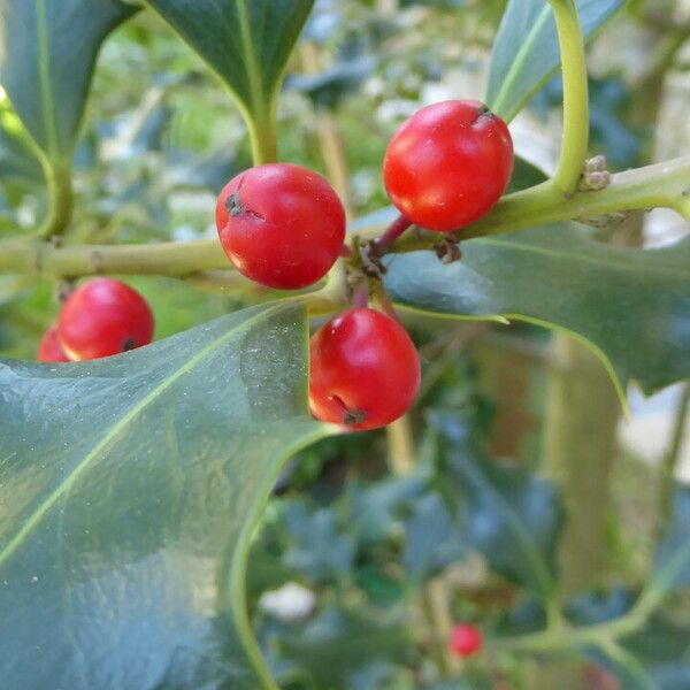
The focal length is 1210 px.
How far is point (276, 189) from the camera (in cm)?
9.5
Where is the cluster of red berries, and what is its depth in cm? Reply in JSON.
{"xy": [308, 245], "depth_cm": 9.5}
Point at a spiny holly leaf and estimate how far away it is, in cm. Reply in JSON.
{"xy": [501, 508], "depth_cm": 18.9}
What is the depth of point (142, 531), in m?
0.082
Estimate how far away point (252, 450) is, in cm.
8.1
